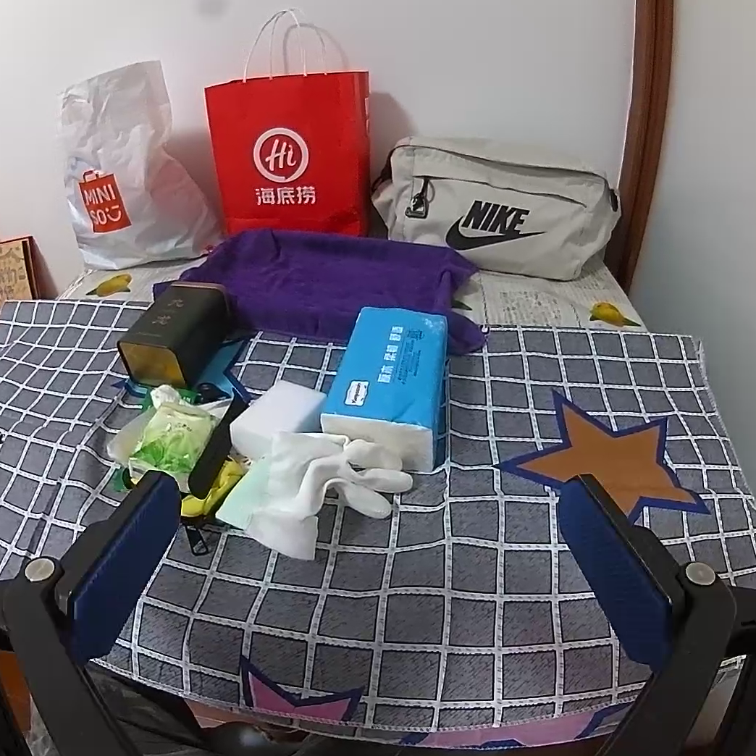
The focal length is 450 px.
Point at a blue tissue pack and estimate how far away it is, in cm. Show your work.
Position in the image: (388, 382)
Edges: (333, 380), (444, 395)
Apparent size = √((444 − 333)² + (395 − 380)²) = 112 px
Real size ≈ 9.2 cm
Depth = focal length × real size ÷ apparent size = 450 × 9.2 ÷ 112 = 37.0 cm
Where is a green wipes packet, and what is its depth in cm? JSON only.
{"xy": [168, 443], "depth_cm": 31.6}
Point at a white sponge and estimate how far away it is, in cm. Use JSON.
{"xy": [276, 417], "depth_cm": 36.1}
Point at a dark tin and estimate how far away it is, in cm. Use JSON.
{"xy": [172, 333], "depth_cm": 41.3}
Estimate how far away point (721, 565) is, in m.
0.253
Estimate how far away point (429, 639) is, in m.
0.237
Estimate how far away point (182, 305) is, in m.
0.452
